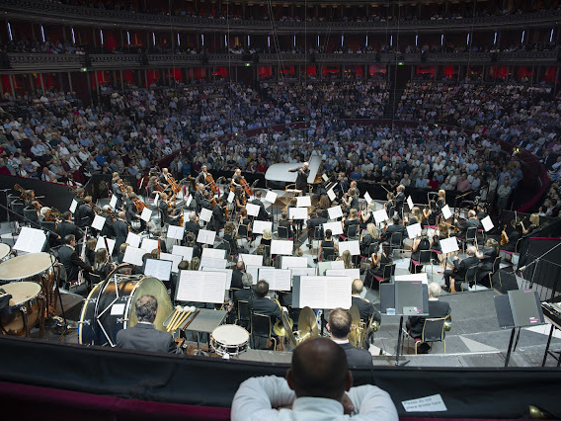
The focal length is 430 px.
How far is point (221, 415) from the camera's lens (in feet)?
8.56

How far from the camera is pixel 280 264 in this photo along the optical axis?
865 cm

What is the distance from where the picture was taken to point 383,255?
33.5ft

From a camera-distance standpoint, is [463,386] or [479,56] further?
[479,56]

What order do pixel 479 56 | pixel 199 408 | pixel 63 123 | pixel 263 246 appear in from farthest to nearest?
pixel 479 56
pixel 63 123
pixel 263 246
pixel 199 408

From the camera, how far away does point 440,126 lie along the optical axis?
87.7 feet

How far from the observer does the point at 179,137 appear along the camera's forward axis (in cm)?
2376

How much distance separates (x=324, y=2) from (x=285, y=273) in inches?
1366

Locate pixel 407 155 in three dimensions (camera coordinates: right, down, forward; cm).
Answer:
(575, -248, 1955)

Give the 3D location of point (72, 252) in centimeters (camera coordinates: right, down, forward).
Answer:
(-426, 86, 882)

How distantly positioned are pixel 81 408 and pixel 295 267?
5.93m

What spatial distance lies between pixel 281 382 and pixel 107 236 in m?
10.5

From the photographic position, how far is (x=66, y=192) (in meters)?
14.3

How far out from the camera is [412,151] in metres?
19.9

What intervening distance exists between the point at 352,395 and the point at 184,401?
1.12 metres

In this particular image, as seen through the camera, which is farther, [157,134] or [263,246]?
[157,134]

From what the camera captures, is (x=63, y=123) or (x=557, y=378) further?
(x=63, y=123)

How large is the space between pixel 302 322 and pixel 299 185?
10.7 meters

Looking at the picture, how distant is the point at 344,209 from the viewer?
43.3 feet

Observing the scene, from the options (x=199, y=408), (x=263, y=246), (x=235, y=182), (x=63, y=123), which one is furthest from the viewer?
(x=63, y=123)

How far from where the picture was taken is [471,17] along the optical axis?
103 ft

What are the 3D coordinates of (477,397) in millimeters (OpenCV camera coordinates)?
(1284, 1219, 2815)

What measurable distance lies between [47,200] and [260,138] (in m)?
12.7
